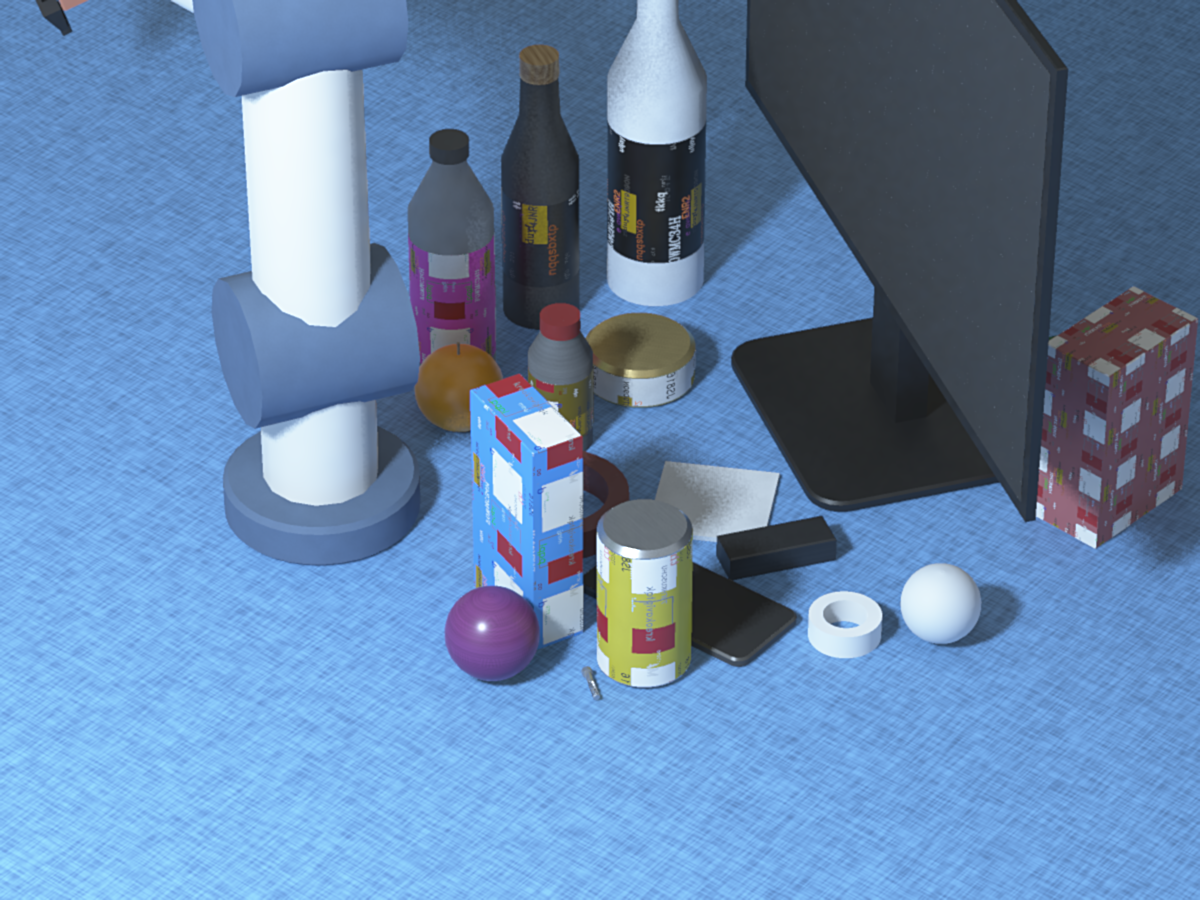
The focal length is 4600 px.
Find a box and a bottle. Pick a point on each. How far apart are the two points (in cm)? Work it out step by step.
Box: pixel (528, 503), depth ≈ 317.5 cm
Bottle: pixel (452, 251), depth ≈ 342.8 cm
Difference across the image ≈ 19.5 cm
Depth difference = 342.8 - 317.5 = 25.3 cm
Straight-line distance = √(difference across the image² + depth difference²) = √(19.5² + 25.3²) = 31.9 cm
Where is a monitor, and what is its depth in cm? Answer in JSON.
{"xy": [932, 234], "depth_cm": 325.7}
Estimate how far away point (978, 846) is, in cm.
308.1
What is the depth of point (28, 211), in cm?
369.7
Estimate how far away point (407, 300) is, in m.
3.25
